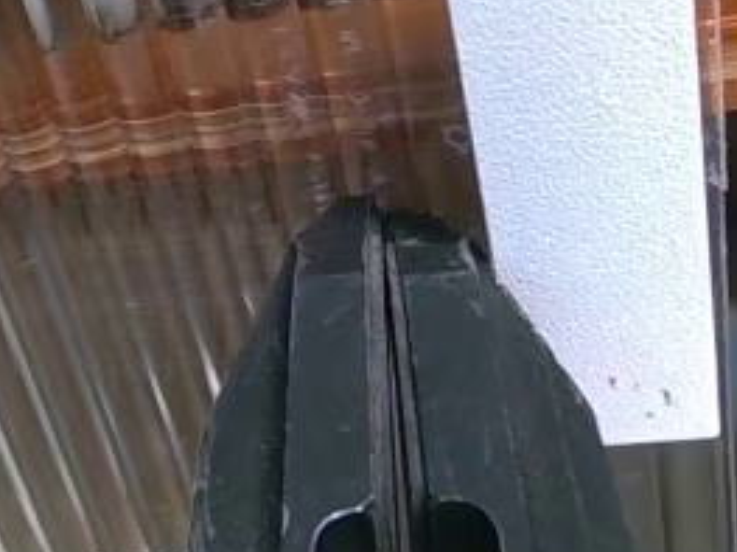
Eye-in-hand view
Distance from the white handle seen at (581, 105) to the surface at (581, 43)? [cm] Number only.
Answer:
0.6
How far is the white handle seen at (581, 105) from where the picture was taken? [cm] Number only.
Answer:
9.8
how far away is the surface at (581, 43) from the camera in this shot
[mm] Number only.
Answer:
95
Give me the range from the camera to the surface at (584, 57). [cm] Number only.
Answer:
9.6
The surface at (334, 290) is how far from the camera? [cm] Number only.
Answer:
9.4
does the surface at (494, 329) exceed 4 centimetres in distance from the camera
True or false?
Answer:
True
